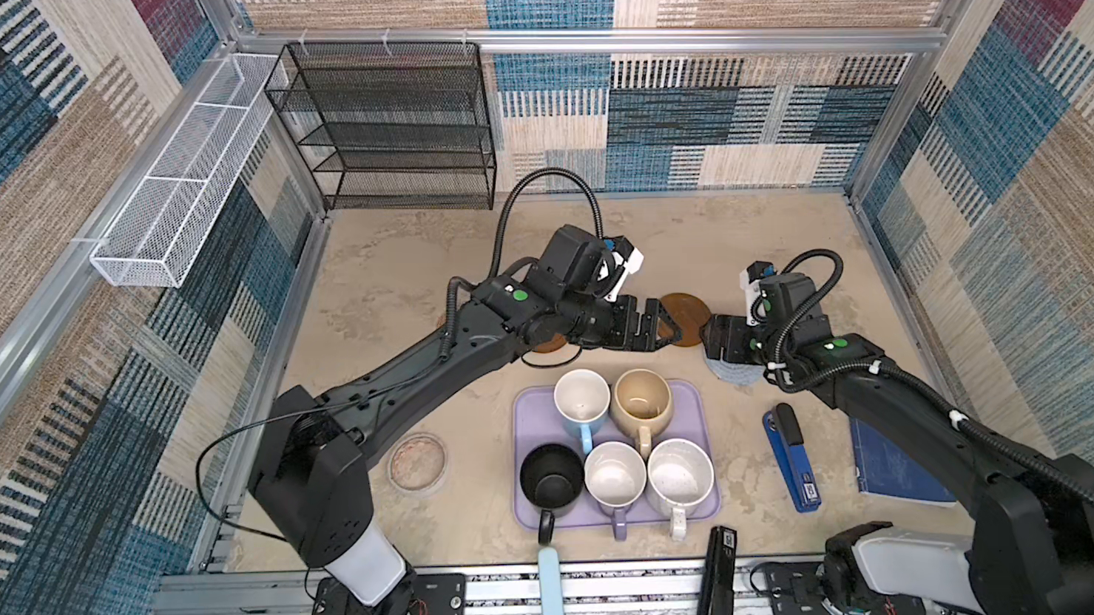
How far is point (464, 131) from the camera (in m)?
1.141
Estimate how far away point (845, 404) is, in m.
0.599
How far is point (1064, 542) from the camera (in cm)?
44.5
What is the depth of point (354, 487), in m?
0.440
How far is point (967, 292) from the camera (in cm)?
93.8
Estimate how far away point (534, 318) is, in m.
0.576
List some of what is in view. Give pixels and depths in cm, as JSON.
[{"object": "beige ceramic mug", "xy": [641, 403], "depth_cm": 91.4}, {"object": "white mug blue handle", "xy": [581, 398], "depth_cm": 91.1}, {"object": "black wire shelf rack", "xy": [404, 128], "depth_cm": 113.2}, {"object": "white speckled mug", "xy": [680, 470], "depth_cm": 84.4}, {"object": "black mug", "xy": [552, 473], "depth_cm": 84.1}, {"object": "blue black stapler", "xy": [788, 444], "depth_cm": 83.7}]
